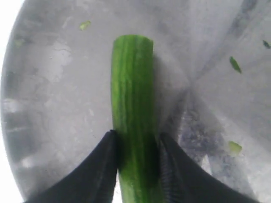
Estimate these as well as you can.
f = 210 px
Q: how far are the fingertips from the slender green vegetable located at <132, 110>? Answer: About 25 mm.
